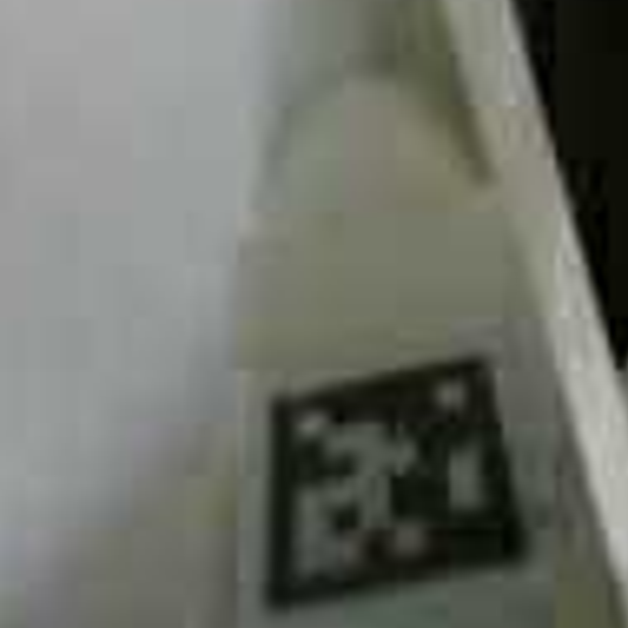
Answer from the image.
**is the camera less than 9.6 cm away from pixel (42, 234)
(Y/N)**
N

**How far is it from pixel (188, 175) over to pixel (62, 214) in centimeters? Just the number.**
1.8

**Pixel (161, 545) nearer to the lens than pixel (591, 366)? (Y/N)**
N

